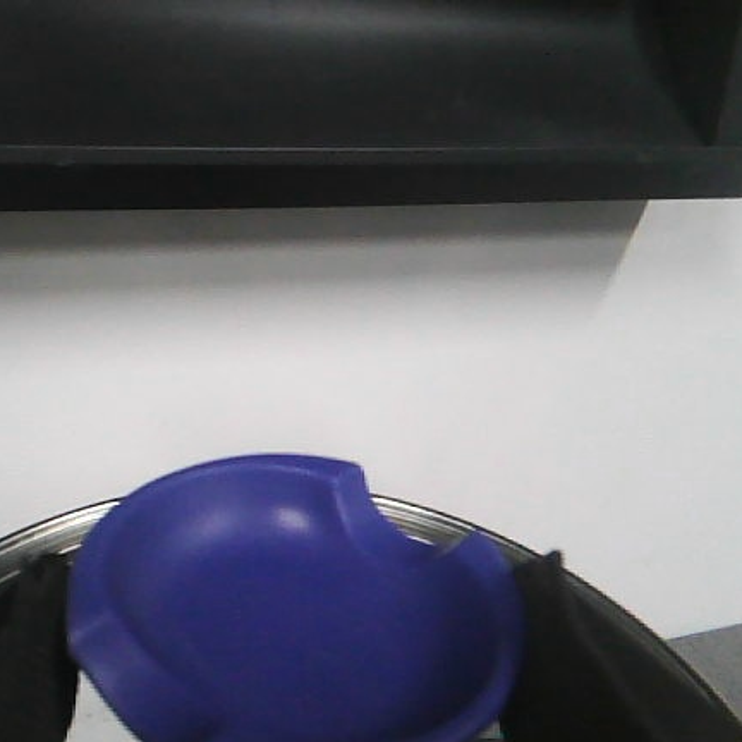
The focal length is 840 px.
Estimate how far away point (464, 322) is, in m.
0.442
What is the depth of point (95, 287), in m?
0.376
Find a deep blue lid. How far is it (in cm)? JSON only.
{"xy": [285, 644], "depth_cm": 11.3}
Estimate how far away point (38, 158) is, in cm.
28.8
